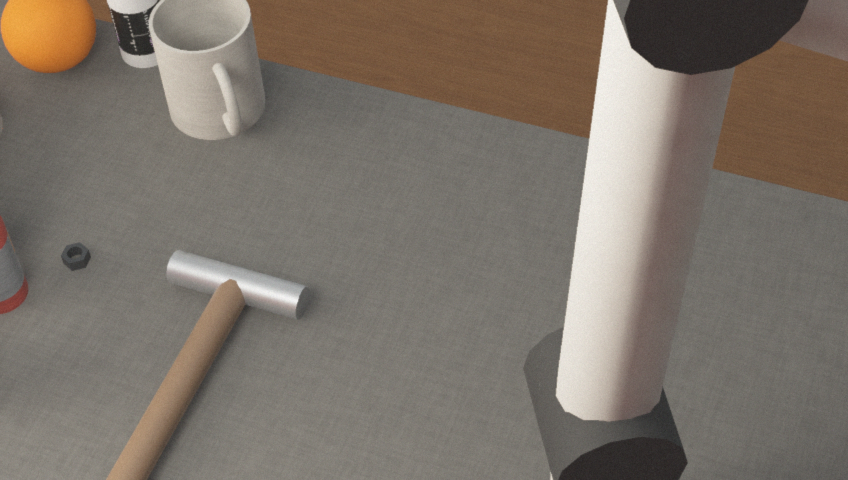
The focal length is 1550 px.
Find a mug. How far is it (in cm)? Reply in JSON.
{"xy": [209, 77], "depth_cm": 126.6}
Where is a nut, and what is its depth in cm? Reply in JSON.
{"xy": [74, 251], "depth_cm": 124.3}
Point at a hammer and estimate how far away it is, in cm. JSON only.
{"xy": [202, 347], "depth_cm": 115.4}
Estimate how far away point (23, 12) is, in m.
1.33
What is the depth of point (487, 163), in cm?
129.1
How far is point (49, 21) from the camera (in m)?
1.33
